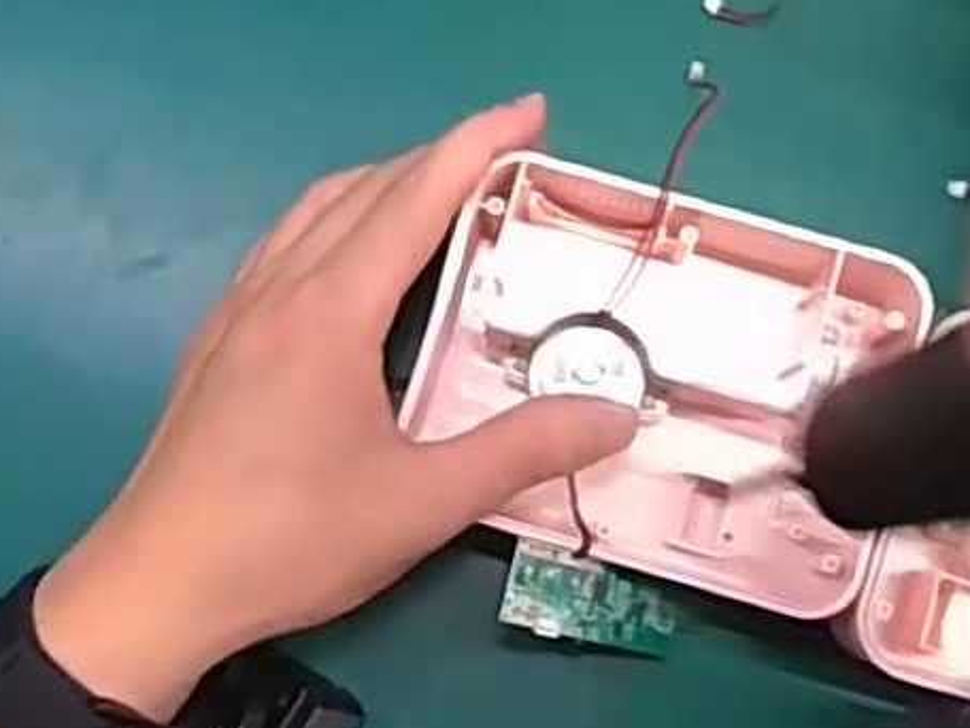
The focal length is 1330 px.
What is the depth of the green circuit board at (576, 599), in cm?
36.1
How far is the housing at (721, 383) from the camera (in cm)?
37.0
